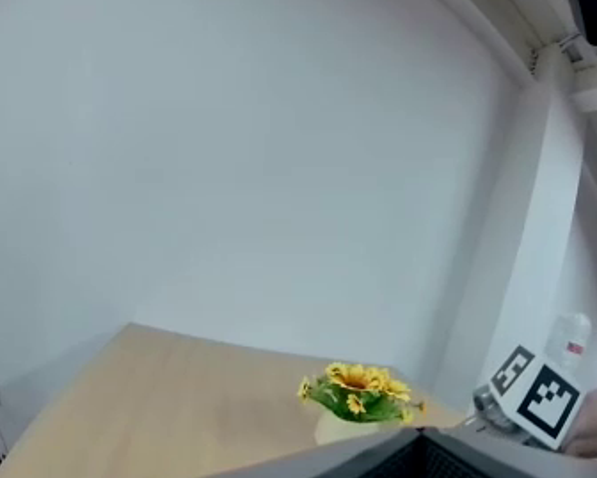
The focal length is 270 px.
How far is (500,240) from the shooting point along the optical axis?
1025 mm

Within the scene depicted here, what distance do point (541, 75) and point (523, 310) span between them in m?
1.44

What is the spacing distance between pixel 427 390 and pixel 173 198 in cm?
131.5

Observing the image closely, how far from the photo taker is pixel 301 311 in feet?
3.11

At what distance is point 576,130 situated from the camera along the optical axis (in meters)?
1.05

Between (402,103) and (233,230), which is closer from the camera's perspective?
(233,230)

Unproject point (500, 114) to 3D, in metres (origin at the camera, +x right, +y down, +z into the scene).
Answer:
(1.005, -0.753, 1.167)

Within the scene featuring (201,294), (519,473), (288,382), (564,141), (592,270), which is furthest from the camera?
(592,270)

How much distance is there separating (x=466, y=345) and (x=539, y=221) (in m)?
0.73

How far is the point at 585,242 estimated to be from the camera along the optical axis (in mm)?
1473

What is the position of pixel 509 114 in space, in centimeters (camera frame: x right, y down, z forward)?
(108.8, -78.8, 118.5)

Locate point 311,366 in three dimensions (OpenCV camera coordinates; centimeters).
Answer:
(2.4, 41.5, 83.6)

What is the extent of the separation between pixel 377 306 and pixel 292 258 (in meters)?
0.39

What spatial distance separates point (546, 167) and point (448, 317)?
0.94m

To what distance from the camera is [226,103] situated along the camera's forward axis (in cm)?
91.5

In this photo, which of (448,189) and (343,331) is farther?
(448,189)

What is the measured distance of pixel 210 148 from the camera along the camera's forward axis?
2.968ft

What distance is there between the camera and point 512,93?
1.19 meters

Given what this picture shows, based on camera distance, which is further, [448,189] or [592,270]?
[592,270]

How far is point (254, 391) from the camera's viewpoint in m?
0.59

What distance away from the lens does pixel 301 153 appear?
96.1 cm

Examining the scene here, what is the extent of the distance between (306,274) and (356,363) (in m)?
0.41

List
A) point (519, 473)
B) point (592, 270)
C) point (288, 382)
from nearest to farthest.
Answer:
point (519, 473) → point (288, 382) → point (592, 270)
